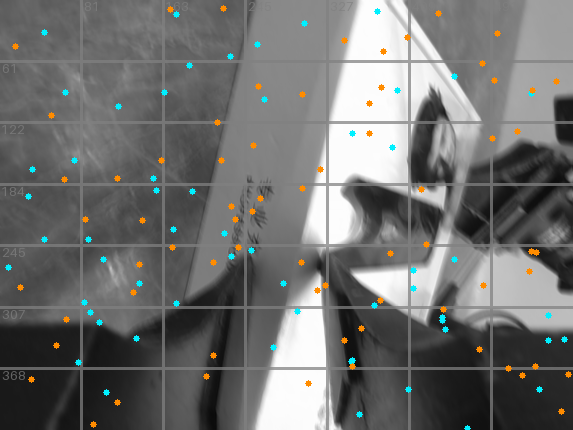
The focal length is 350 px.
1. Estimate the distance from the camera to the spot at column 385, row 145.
17.7 cm.
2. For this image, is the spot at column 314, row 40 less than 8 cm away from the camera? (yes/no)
No.
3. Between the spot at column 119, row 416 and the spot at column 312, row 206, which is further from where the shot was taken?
The spot at column 312, row 206.
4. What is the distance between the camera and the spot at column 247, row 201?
16.2 cm.
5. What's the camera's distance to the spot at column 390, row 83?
16.7 cm.
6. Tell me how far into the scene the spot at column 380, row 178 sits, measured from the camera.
18.1 cm.
